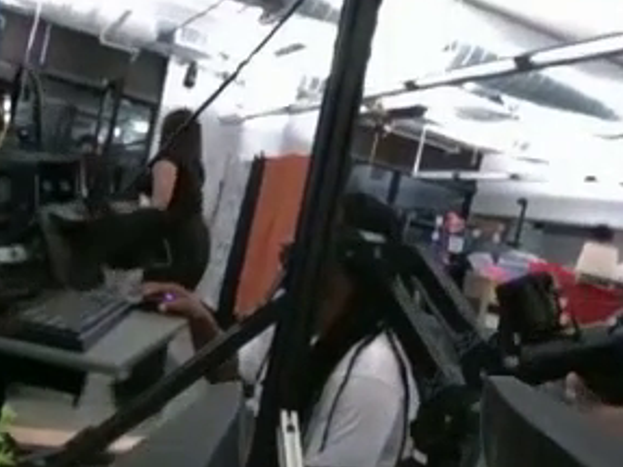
1. Estimate the camera's range to point <530, 170>.
About 17 ft.
2. how far is it point <215, 44> to point <474, 66>
~6 ft
3. Distance of point <244, 120> from the lens?
That's 18 ft.
4. Could you estimate how far point <474, 66> is from the camera?
Its depth is about 15 ft.
5. Checking: how far is point <70, 48> from my camera right now?
Maybe 17 ft.
6. Tell me the distance between point <113, 448> and point <252, 248>.
Roughly 14 ft in a straight line.
7. Roughly how far is point <244, 120> from point <530, 170> in the actual scene?
~7 ft
8. So how far away from us is point <215, 44> in this picture?
It's roughly 18 ft from the lens.
